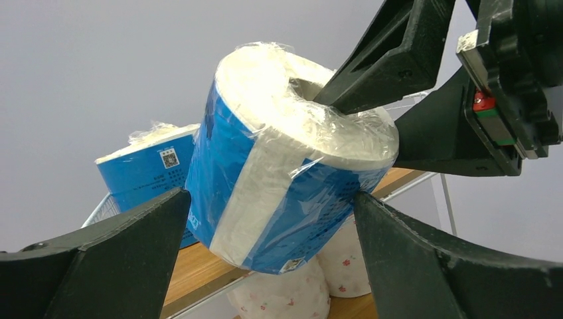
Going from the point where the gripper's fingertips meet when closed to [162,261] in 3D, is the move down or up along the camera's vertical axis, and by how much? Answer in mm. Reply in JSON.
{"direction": "down", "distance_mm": 24}

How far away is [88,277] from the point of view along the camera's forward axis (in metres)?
0.073

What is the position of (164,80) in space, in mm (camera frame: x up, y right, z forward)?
(128, -179, 443)

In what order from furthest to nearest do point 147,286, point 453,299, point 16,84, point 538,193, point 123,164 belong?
point 538,193 → point 16,84 → point 123,164 → point 147,286 → point 453,299

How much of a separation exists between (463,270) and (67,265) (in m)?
0.088

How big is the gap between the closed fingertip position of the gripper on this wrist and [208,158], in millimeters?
36

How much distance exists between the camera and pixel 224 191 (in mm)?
139

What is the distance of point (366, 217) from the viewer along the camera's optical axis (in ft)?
0.414

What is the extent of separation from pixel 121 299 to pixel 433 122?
17.2cm

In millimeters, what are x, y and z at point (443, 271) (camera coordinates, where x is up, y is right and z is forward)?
(-26, 39, 68)

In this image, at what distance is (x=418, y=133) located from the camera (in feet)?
0.559

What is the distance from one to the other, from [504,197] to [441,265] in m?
0.640

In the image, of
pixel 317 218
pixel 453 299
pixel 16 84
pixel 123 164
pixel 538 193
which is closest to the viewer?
pixel 453 299

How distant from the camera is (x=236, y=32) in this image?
484 mm

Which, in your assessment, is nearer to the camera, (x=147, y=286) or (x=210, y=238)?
(x=147, y=286)

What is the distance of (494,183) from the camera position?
1.864 feet

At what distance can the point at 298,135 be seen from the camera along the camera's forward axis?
11.6 cm

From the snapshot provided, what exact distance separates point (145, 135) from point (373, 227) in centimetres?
24.5

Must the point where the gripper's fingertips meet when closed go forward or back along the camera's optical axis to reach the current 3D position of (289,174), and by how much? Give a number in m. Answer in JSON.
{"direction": "back", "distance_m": 0.029}

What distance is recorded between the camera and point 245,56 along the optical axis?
151 millimetres

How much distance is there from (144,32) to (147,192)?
0.295m

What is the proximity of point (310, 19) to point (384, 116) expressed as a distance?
44.7 cm

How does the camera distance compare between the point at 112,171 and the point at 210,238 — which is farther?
the point at 112,171

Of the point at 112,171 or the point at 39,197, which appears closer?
the point at 112,171

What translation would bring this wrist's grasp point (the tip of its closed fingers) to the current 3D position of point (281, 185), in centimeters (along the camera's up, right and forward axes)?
(0.7, 0.6, -2.5)

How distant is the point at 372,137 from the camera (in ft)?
0.459

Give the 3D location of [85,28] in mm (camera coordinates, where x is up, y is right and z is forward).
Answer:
(188, -273, 398)
